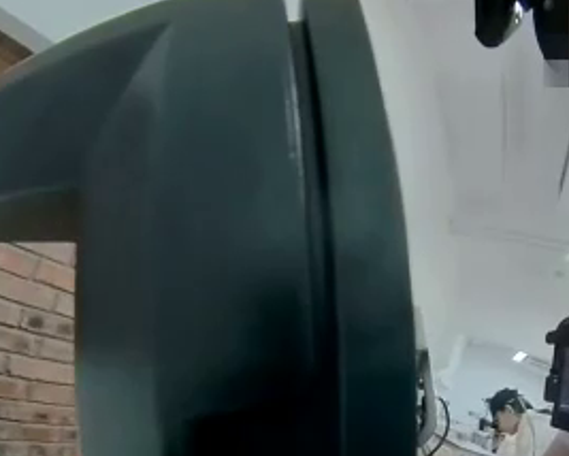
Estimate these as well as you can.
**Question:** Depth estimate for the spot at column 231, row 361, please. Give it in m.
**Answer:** 0.058 m.

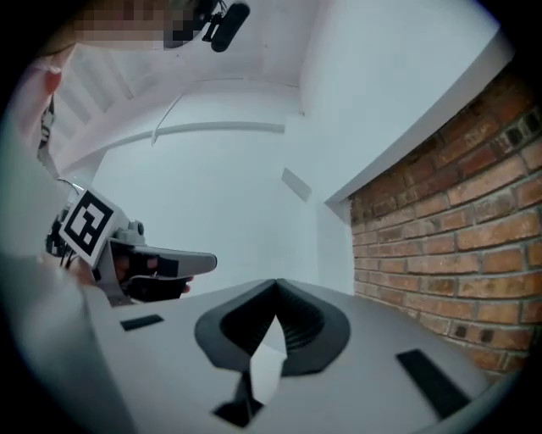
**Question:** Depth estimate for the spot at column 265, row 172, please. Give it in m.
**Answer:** 0.858 m.

